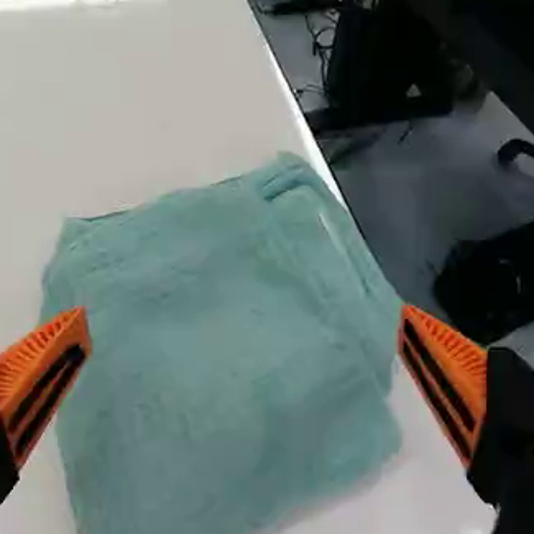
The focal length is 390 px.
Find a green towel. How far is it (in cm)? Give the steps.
Position in the image: (225, 406)
Edge pixels: (170, 195), (272, 523)
Span in the image = sqrt((272 - 170)^2 + (523 - 195)^2) = 343 px
Actual span ≈ 16.9 cm
Distance from the camera = focal length * actual span / span in the image = 390 * 16.9 / 343 = 19.2 cm
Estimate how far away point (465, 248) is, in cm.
100.8
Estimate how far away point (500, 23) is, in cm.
58.5
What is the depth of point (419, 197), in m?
1.290
